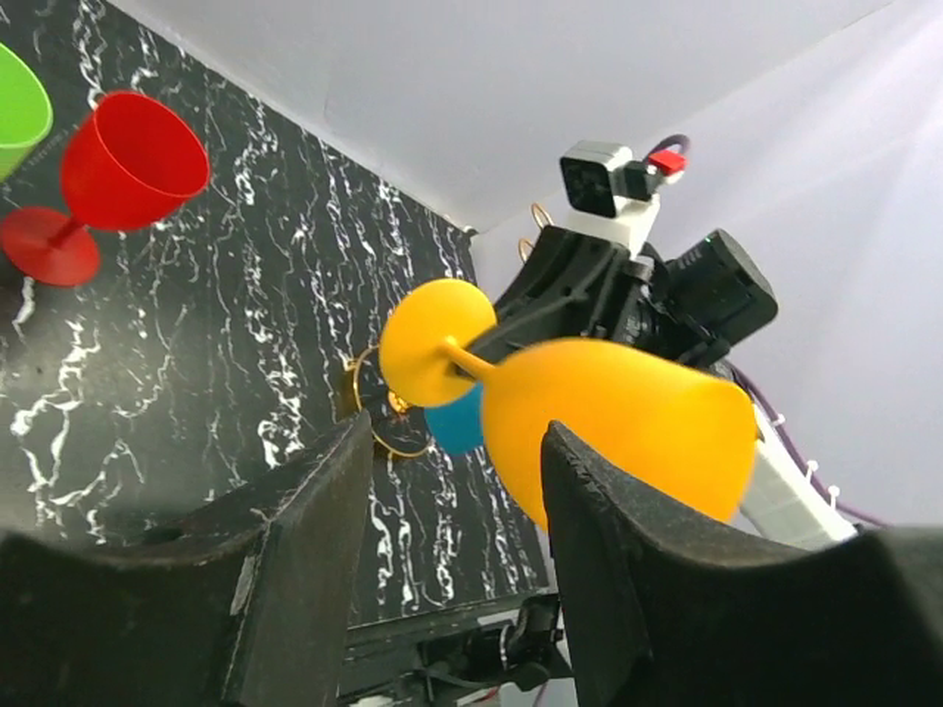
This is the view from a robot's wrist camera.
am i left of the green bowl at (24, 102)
No
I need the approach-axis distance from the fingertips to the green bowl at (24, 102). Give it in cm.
26.4 centimeters
